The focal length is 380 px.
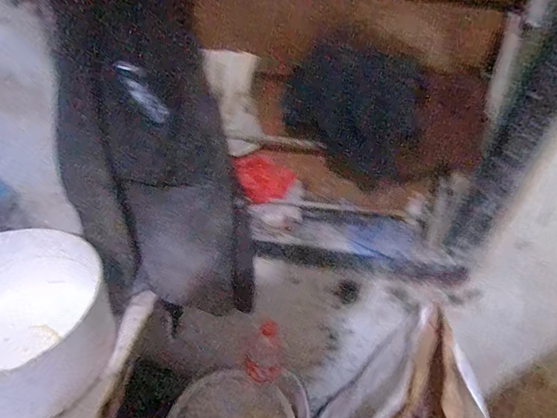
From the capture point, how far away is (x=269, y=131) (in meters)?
0.72

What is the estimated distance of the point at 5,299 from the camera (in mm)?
679

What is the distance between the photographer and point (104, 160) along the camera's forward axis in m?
0.61

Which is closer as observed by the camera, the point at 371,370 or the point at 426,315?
the point at 426,315

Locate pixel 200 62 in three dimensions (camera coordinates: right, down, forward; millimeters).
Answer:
(-132, -247, 634)

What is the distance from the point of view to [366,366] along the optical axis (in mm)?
925

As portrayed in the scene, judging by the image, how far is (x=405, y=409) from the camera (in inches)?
26.68

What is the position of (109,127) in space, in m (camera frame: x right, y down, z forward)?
(-0.267, -0.129, 0.593)

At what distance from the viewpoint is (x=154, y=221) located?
0.70 m

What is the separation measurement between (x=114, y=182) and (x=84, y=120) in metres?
0.11

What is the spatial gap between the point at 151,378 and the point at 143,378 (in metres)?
0.02

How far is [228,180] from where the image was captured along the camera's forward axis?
73.7cm

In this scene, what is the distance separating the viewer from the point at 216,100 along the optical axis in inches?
25.42

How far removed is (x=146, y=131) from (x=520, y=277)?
2.506 feet

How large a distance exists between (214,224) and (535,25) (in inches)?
24.06

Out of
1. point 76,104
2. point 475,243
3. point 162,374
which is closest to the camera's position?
point 76,104

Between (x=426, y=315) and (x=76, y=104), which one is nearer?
(x=76, y=104)

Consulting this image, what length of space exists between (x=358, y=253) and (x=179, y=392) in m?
0.54

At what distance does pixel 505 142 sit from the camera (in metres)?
0.61

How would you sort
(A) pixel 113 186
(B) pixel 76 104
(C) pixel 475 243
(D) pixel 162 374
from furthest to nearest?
(D) pixel 162 374, (C) pixel 475 243, (A) pixel 113 186, (B) pixel 76 104

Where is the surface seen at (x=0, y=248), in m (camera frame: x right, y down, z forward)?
(-0.485, 0.068, 0.656)

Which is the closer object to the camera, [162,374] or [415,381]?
[415,381]

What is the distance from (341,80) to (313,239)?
0.32 metres
